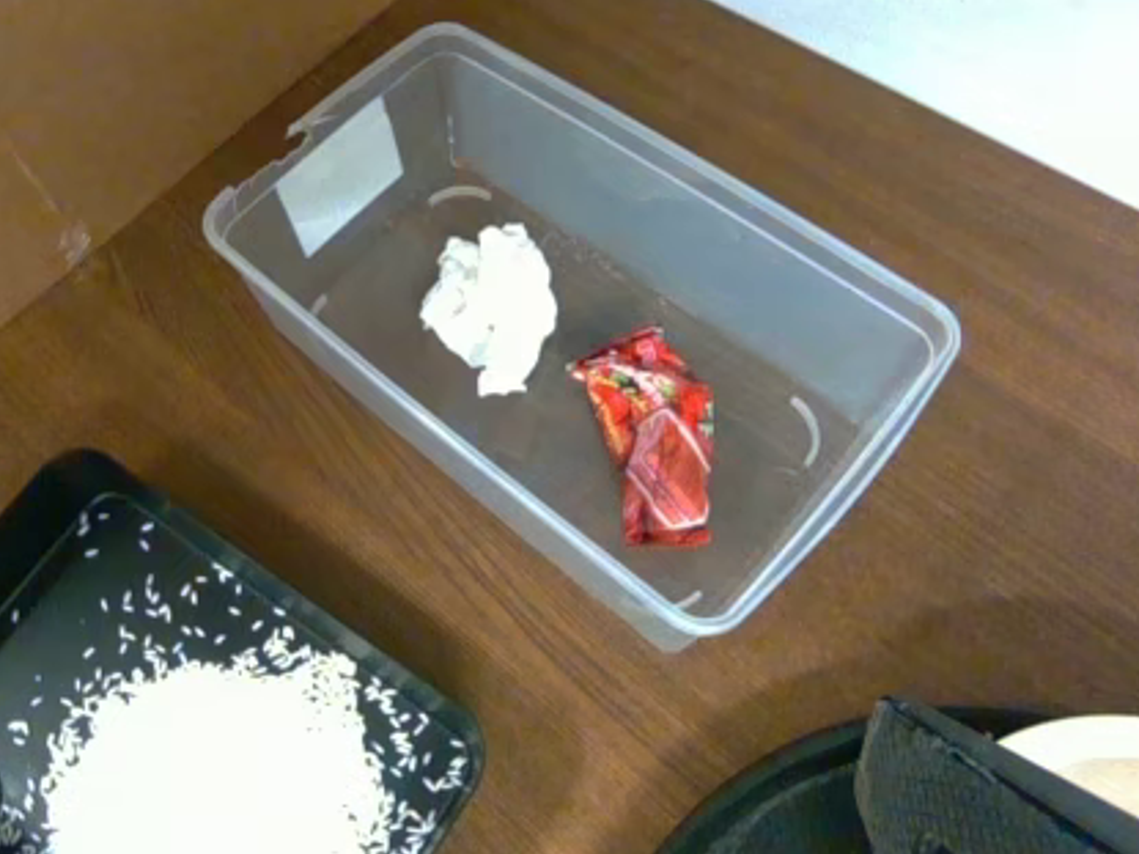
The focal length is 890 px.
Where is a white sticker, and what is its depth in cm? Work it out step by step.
Position in the image: (352, 168)
Edges: (291, 222), (391, 132)
Span in the image = sqrt((391 - 291)^2 + (222 - 132)^2) = 135 px
Physical span: about 7.8 cm
Depth = focal length * physical span / span in the image = 890 * 7.8 / 135 = 51.4 cm
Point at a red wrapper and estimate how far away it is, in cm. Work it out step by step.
Position in the image: (649, 399)
Edges: (626, 335), (694, 544)
Span in the image = sqrt((694 - 626)^2 + (544 - 335)^2) = 220 px
Physical span: about 11.4 cm
Depth = focal length * physical span / span in the image = 890 * 11.4 / 220 = 46.1 cm
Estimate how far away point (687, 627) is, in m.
0.35
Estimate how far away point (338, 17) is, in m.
0.61
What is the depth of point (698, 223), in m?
0.46
